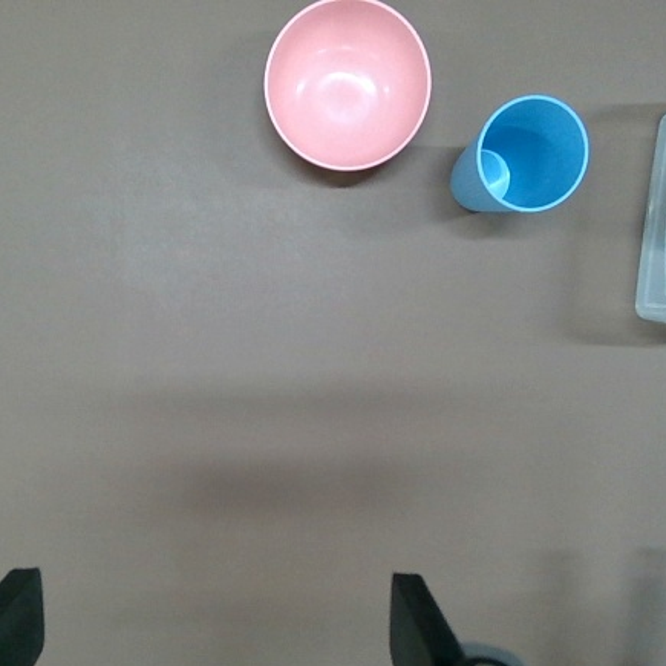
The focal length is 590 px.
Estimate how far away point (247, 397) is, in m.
0.566
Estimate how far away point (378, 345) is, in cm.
56.1
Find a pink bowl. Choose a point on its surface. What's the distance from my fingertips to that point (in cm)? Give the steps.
Where the fingertips would meet: pixel (222, 585), depth: about 16.4 cm
Pink bowl: pixel (346, 75), depth: about 51.4 cm
Ahead = object depth - fingertip depth = 51.4 - 16.4 = 35.0 cm
Right of the fingertips: about 8.6 cm
Down from the fingertips: about -31.7 cm
Total distance = sqrt(ahead^2 + right^2 + down^2) = sqrt(35.0^2 + 8.6^2 + (-31.7)^2) = 48.0 cm
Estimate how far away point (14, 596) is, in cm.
13.3
